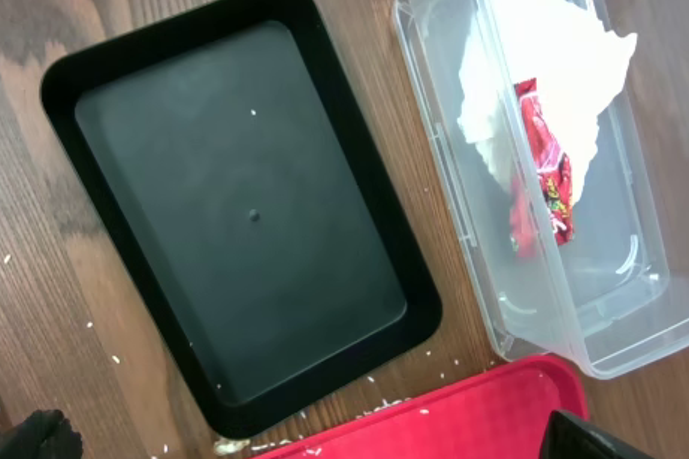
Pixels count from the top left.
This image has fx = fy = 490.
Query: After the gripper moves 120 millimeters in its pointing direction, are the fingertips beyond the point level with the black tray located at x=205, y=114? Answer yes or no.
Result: no
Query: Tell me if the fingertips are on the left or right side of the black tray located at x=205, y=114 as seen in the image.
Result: right
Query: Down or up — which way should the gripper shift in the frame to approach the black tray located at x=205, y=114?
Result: up
